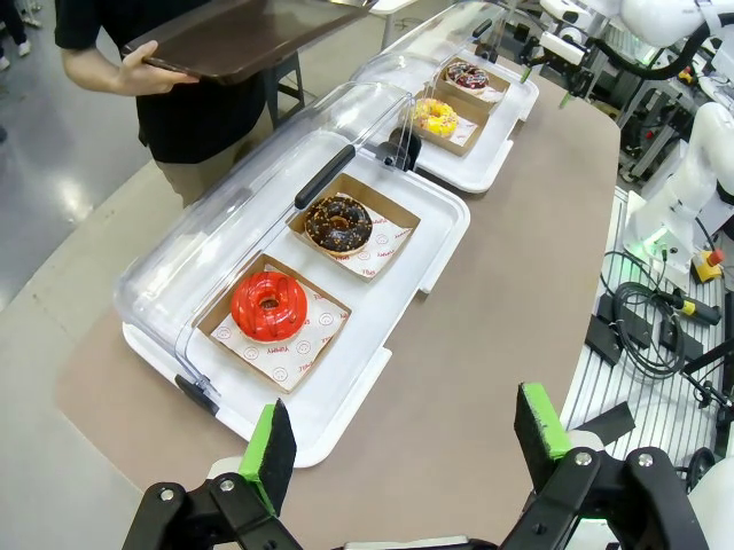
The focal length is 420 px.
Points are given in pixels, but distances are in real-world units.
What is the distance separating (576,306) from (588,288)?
0.168ft

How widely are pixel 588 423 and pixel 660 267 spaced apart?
18.62 inches

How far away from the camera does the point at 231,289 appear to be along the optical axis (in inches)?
19.61

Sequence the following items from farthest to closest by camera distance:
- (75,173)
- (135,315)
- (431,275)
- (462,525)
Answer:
1. (75,173)
2. (431,275)
3. (462,525)
4. (135,315)

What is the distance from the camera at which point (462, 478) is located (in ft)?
1.479

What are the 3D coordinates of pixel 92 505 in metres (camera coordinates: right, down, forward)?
(-0.919, 0.758, 1.030)

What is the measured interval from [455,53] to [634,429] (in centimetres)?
75.5

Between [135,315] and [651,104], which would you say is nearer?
[135,315]

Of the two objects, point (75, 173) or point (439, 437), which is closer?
point (439, 437)

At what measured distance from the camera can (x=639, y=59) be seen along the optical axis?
1.702 metres

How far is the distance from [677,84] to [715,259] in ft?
5.416

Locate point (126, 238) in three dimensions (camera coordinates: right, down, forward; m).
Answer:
(-0.990, -0.173, 1.521)

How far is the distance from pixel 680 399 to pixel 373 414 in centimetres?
72.0

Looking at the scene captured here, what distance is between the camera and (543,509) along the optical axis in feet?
0.245

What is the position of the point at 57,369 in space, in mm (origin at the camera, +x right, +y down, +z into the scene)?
(-1147, 332, 1222)

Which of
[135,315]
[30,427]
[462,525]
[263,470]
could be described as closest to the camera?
[263,470]

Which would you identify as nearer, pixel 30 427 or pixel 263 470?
pixel 263 470

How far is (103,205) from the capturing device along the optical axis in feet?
5.180

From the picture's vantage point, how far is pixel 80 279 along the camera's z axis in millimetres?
1406

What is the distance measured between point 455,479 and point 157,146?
0.814 m

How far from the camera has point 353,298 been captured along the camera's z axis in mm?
537

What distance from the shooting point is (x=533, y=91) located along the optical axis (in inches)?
33.14

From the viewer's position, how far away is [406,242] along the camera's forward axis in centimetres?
58.4
